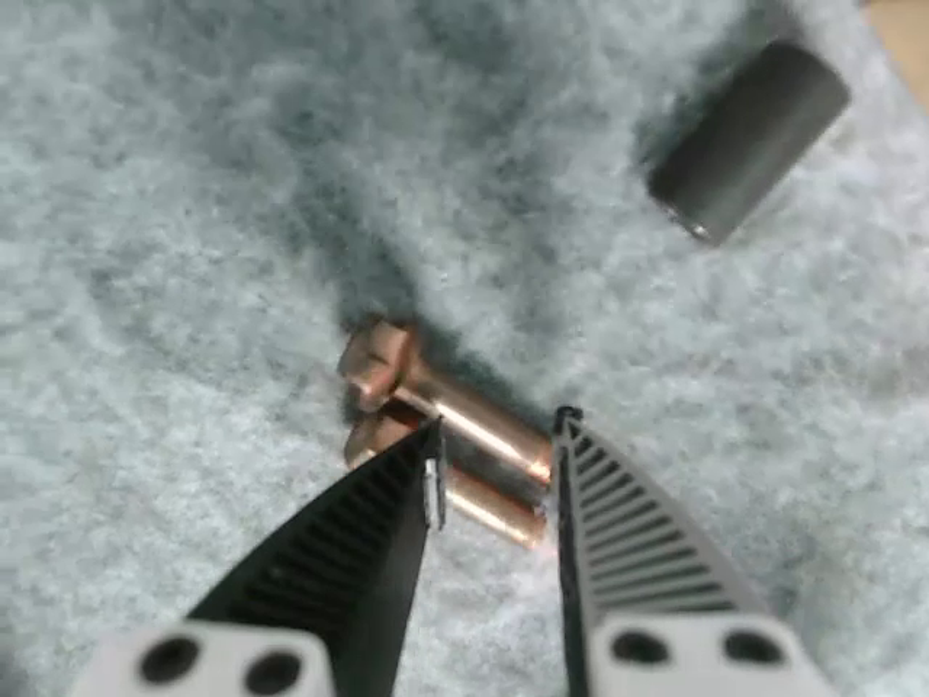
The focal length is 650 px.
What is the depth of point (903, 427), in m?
0.167
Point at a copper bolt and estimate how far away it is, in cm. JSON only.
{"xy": [382, 362], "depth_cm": 13.3}
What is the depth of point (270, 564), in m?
0.092
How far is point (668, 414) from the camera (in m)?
0.158
